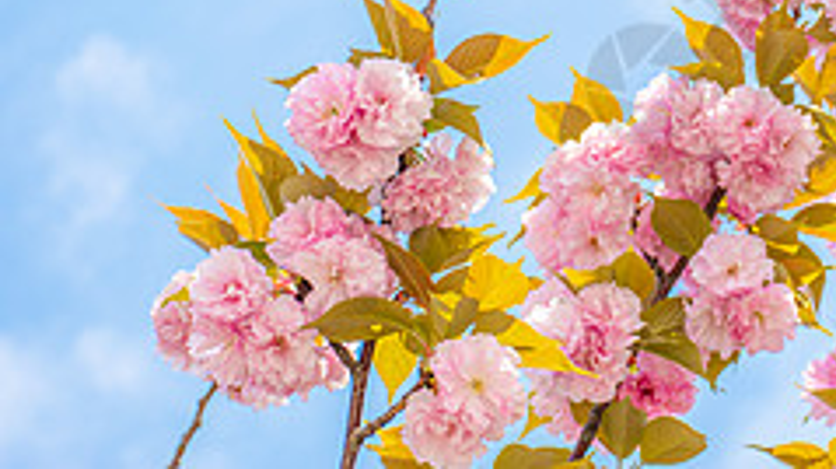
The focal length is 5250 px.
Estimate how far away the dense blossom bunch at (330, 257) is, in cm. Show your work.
Edges: (305, 197), (372, 297)
Real size ~ 5.2 cm
Size in the image = sqrt((372 - 305)**2 + (297 - 197)**2) = 120 px
Depth = focal length * real size / size in the image = 5250 * 5.2 / 120 = 227.5 cm
